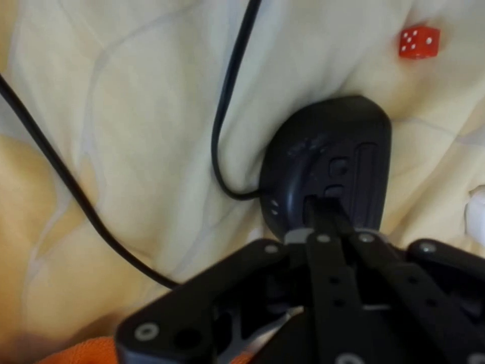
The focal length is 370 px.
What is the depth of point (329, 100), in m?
0.204
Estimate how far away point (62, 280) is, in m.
0.212
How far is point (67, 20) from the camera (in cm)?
16.6
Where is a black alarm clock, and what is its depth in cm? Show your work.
Position in the image: (287, 156)
Endpoints: (260, 172), (389, 160)
Size in pixels = √((389 - 260)² + (172 - 160)²) = 130 px
Actual size ≈ 7.0 cm
Distance = focal length · actual size / size in pixels = 370 · 7.0 / 130 = 19.9 cm
